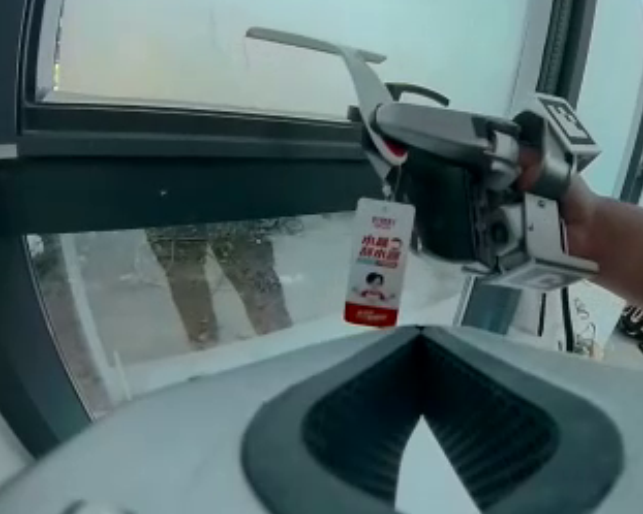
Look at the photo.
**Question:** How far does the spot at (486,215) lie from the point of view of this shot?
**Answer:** 8.2in.

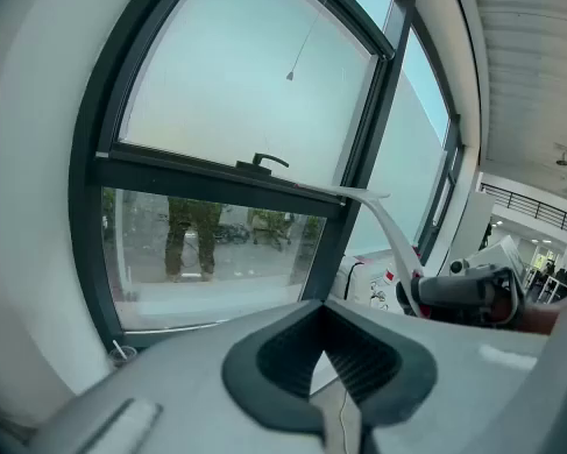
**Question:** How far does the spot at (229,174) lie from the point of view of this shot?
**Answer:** 19.0in.

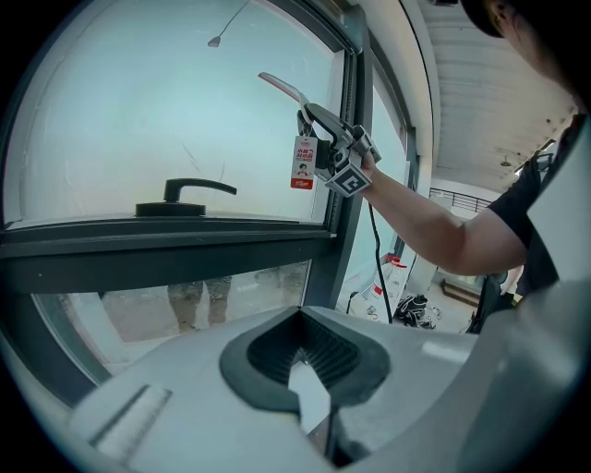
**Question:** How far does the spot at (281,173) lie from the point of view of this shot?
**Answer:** 13.3in.

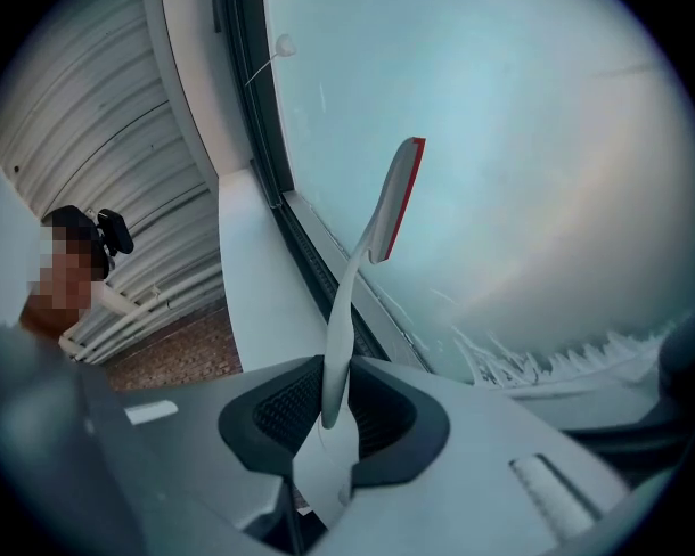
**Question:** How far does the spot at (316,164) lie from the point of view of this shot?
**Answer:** 13.8in.

